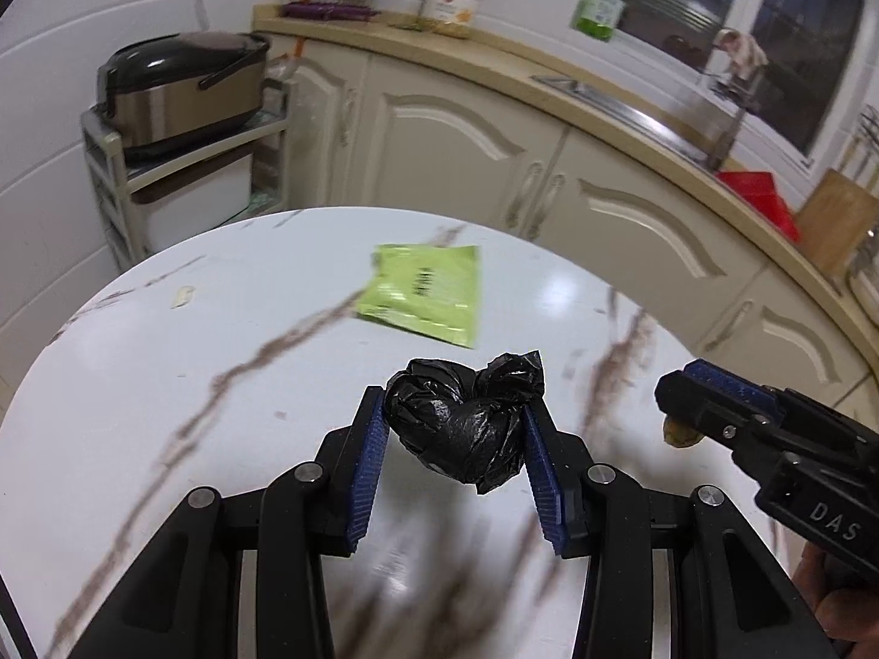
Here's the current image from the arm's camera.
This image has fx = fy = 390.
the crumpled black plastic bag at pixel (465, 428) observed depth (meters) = 0.111
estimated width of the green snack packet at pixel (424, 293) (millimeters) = 76
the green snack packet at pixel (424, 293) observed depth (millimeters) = 259
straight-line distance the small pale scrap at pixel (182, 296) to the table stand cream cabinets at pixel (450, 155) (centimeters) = 59.7
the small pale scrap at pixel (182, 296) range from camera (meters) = 0.213
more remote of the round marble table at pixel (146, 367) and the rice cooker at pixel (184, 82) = rice cooker
